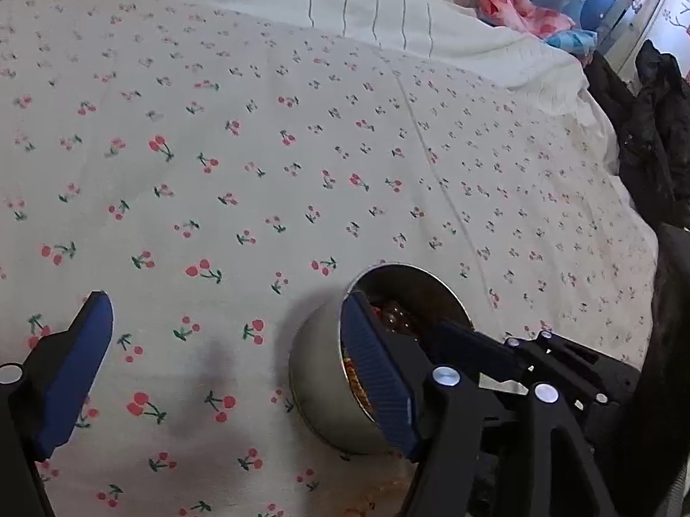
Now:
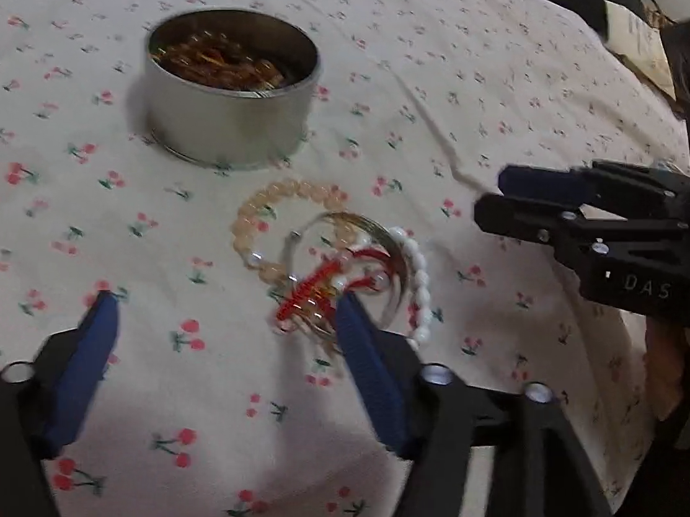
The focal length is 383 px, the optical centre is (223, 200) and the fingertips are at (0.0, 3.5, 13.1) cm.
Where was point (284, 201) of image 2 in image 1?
[384, 502]
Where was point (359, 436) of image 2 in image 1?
out of view
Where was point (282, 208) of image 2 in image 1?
[380, 505]
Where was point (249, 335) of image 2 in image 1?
out of view
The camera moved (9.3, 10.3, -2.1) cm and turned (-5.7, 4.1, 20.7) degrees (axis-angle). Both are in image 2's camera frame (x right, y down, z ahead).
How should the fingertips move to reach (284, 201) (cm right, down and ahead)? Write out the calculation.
Same point in image 1: (384, 502)
Lens distortion: too large to triangulate
Depth by eye ≈ 18.9 cm
Right of the camera = (x - centre x) × depth / focal length = (284 - 223) × 18.9 / 383 = 3.0 cm
Down from the camera = (y - centre y) × depth / focal length = (201 - 200) × 18.9 / 383 = 0.0 cm
Offset = (right, down, depth) - fingertips = (3.0, 0.0, 18.9) - (0.0, 3.5, 13.1) = (3.0, -3.5, 5.8) cm
Between the fingers? no
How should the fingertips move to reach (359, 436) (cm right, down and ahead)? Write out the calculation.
Same point in image 1: out of view, so can't triangulate
Depth by eye ≈ 11.2 cm
Right of the camera ≈ 4.9 cm
Down from the camera ≈ 8.5 cm
Offset = (right, down, depth) - fingertips = (4.9, 8.5, 11.2) - (0.0, 3.5, 13.1) = (4.9, 5.0, -1.9) cm
Between the fingers? no
